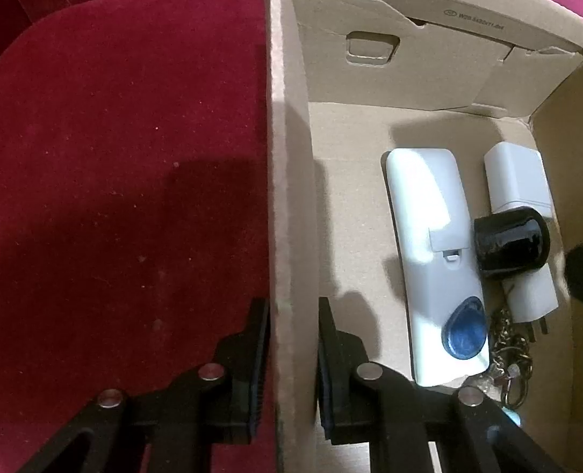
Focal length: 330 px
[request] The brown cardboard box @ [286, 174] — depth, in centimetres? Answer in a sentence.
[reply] The depth of the brown cardboard box @ [286, 174] is 6.9 cm.
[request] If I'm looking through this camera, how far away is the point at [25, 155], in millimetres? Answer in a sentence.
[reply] The distance from the camera to the point at [25, 155] is 193 mm.
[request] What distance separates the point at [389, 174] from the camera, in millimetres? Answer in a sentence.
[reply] In this image, the depth of the point at [389, 174] is roughly 182 mm.
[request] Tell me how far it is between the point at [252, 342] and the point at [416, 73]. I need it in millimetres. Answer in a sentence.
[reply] The actual distance between the point at [252, 342] and the point at [416, 73] is close to 177 mm.
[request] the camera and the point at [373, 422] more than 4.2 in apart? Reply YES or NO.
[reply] NO.
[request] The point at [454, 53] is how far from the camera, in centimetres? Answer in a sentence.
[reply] The point at [454, 53] lies at roughly 15.5 cm from the camera.
